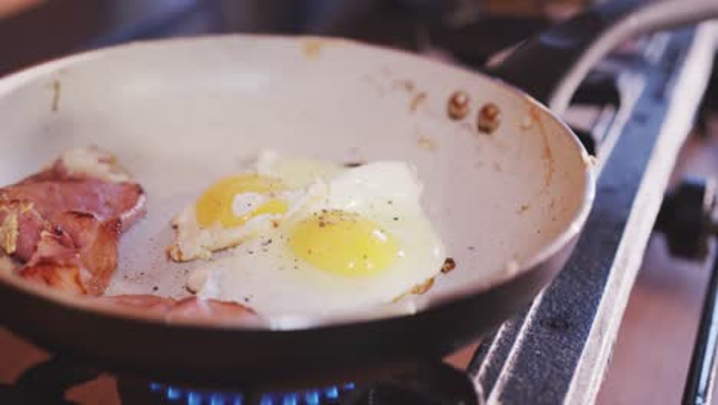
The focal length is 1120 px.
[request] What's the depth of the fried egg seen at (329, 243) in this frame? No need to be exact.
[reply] roughly 411 mm
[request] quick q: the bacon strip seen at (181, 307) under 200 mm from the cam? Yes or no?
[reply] no
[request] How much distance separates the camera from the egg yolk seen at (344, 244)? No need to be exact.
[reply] roughly 409 mm
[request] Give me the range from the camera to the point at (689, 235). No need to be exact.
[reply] roughly 520 mm
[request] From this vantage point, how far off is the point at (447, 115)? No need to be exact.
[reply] roughly 472 mm
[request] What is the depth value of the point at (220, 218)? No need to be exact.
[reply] roughly 437 mm
